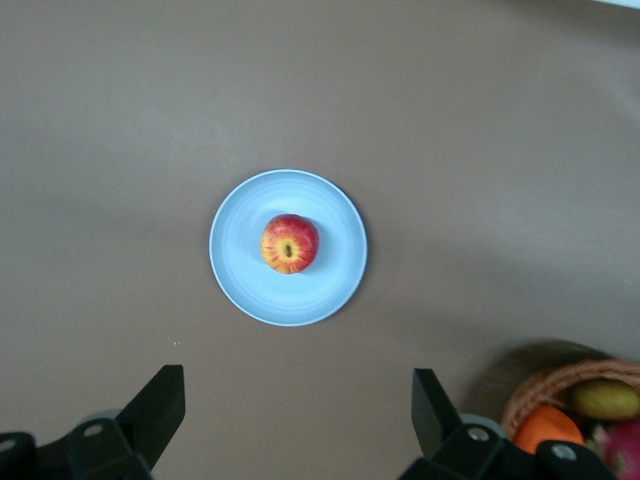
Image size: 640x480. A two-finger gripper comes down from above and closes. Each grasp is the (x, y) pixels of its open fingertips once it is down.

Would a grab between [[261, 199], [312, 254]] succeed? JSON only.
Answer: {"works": false, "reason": "finger_hits_object"}

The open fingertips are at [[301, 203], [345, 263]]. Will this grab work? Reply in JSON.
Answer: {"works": false, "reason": "slips"}

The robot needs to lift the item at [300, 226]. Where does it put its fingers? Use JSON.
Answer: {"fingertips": [[268, 212], [315, 270]]}

